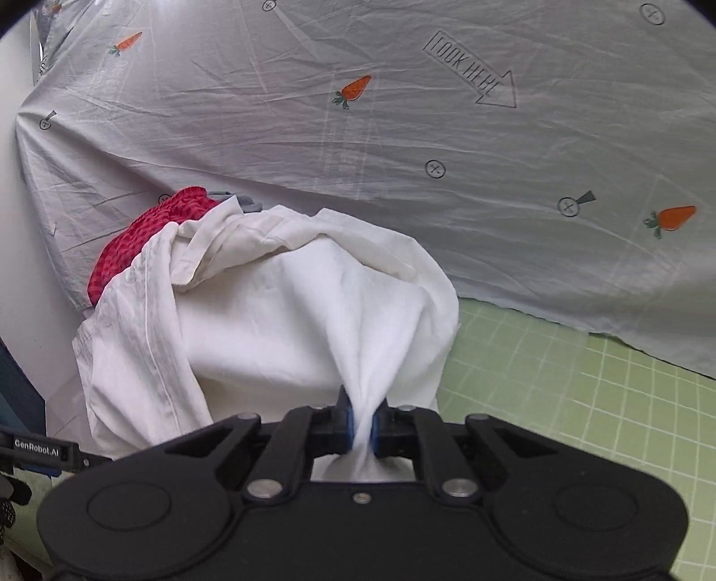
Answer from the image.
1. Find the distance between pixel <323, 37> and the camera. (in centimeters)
39.5 centimeters.
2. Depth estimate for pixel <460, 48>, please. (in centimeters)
31.4 centimeters.
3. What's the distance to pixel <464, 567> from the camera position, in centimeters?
3.6 centimeters.
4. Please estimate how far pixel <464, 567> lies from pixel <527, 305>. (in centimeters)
46.2 centimeters.
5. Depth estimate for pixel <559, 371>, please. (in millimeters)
343 millimeters.
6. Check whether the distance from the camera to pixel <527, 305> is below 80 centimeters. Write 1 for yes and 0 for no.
1
